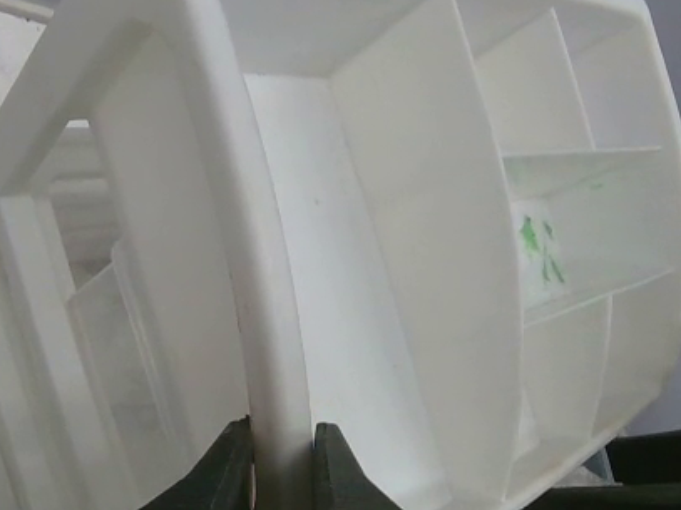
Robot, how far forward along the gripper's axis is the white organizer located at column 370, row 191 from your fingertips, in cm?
11.2 cm

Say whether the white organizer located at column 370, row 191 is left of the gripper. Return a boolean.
False

